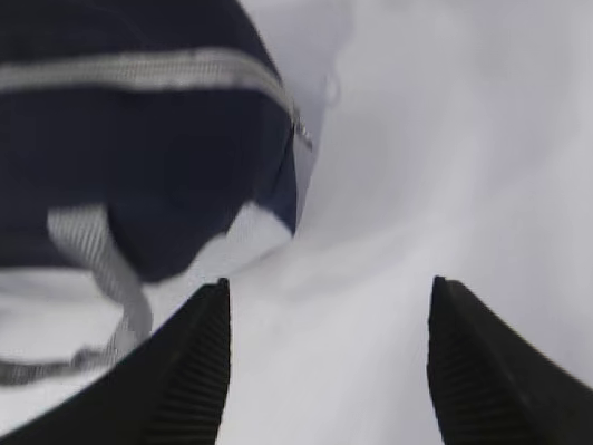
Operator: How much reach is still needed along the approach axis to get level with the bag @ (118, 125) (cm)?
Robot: 6.7 cm
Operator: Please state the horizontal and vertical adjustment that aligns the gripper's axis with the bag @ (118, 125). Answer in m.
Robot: left by 0.063 m, up by 0.025 m
